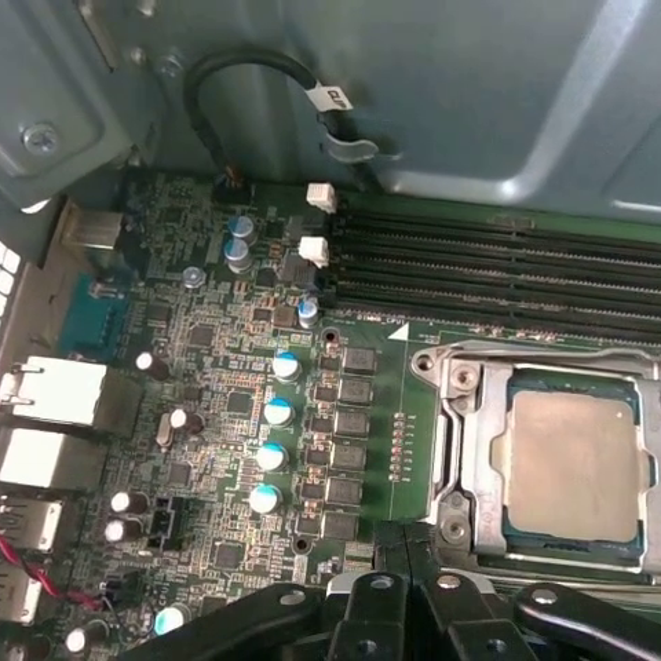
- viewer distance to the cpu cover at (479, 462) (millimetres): 166
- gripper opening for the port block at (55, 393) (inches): 0.7
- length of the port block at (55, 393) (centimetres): 3.7
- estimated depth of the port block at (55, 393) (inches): 5.7
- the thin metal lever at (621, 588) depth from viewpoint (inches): 6.3
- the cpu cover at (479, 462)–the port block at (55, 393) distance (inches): 4.8
